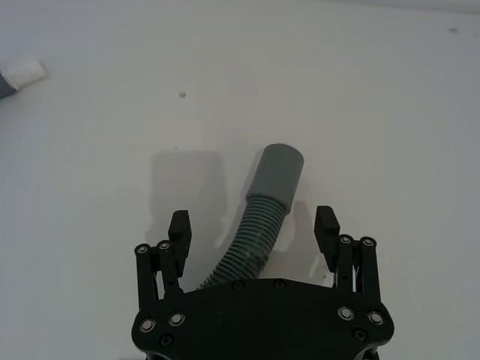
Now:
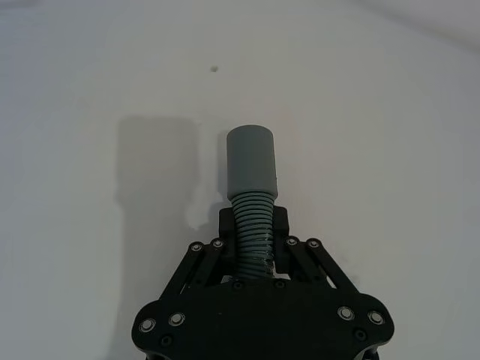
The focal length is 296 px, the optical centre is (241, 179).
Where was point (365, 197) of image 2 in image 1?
[344, 183]
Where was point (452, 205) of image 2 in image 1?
[436, 170]
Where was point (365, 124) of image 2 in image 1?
[332, 113]
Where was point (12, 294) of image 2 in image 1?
[24, 345]
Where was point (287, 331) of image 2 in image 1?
on the gripper
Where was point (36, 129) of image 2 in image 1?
[25, 191]
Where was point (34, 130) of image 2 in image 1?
[23, 192]
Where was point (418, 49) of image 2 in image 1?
[373, 28]
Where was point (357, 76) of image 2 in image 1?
[315, 69]
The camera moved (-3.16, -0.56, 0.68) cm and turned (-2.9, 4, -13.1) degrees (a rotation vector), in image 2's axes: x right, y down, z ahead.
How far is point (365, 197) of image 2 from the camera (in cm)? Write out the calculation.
In image 1: (344, 183)
Lens distortion: small
Without the rotation = (344, 183) rotated by (2.9, -4, 13.1) degrees = (320, 189)
Disparity in x = 320 - 365 = -45 px
Pixels from centre = 320 - 241 = 79 px
Depth = (focal length × move right - pixels from centre × move ahead) / disparity = (296 × (-3.16) - 79 × 0.68) / (-45) = (-935.36 - 53.72) / (-45) = -989.08 / (-45) = 22.0 cm
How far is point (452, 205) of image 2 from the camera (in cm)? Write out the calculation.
In image 1: (436, 170)
Lens distortion: small
Without the rotation = (436, 170) rotated by (2.9, -4, 13.1) degrees = (406, 196)
Disparity in x = 406 - 452 = -46 px
Pixels from centre = 406 - 241 = 165 px
Depth = (focal length × move right - pixels from centre × move ahead) / disparity = (296 × (-3.16) - 165 × 0.68) / (-46) = (-935.36 - 112.2) / (-46) = -1047.56 / (-46) = 22.8 cm
